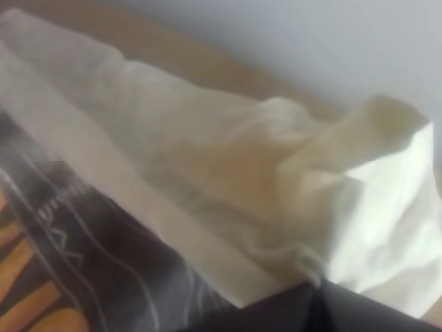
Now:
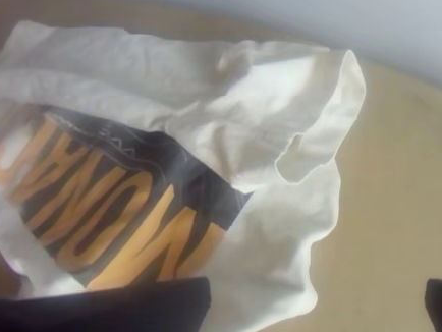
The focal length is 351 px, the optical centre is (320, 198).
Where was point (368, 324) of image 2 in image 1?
out of view
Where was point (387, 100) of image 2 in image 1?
out of view
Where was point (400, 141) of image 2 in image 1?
out of view
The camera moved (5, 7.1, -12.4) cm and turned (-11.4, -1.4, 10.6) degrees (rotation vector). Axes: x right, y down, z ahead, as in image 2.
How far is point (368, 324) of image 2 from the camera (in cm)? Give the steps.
Same point in image 1: out of view, so can't triangulate
Estimated depth ≈ 25.7 cm
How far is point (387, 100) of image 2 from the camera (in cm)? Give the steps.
Same point in image 1: out of view, so can't triangulate
Estimated depth ≈ 38.6 cm
